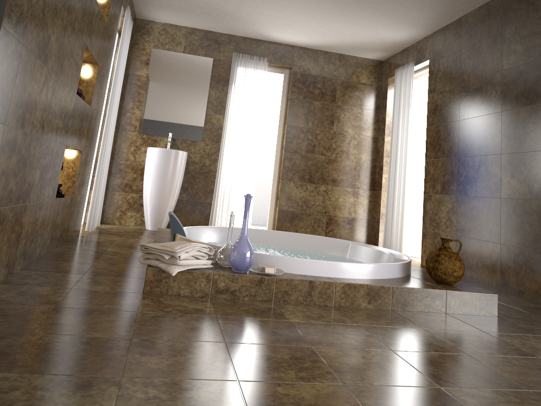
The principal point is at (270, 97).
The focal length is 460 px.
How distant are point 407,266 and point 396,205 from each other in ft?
7.75

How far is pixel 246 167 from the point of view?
5660 millimetres

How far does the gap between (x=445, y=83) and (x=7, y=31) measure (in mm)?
4083

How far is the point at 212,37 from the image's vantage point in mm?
5886

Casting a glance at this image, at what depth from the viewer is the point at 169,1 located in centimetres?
509

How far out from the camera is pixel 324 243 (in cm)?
416

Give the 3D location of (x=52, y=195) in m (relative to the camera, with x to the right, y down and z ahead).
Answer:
(-1.39, 0.63, 2.92)

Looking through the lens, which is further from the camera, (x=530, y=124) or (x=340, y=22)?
(x=340, y=22)

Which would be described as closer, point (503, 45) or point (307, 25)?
point (503, 45)

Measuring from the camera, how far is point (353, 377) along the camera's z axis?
148 cm

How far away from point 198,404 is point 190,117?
456cm

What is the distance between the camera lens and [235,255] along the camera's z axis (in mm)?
2413

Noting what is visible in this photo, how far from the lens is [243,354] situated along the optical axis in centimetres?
158

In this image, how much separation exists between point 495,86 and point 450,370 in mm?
2858

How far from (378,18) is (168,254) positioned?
11.5 ft

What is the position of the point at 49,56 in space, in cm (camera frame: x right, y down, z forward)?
(-117, -22, 243)

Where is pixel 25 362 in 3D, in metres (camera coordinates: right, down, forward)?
(-0.71, 0.77, 1.32)

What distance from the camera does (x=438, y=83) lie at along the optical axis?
4858 mm

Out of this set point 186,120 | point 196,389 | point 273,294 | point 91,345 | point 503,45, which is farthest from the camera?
point 186,120

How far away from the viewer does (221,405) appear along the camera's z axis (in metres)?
1.20

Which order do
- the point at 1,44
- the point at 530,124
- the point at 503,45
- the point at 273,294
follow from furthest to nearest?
the point at 503,45
the point at 530,124
the point at 273,294
the point at 1,44

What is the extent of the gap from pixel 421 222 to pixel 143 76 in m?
3.86

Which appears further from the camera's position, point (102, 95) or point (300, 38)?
point (300, 38)
